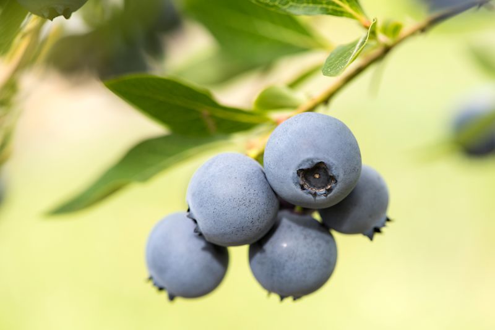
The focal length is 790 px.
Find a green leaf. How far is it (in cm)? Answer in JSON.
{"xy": [137, 168], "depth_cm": 15.6}
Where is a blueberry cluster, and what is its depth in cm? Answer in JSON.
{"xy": [270, 212], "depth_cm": 12.5}
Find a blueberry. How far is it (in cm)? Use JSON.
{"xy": [312, 160], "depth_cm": 11.7}
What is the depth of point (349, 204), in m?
0.133
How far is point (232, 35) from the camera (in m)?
0.192
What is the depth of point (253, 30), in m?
0.190
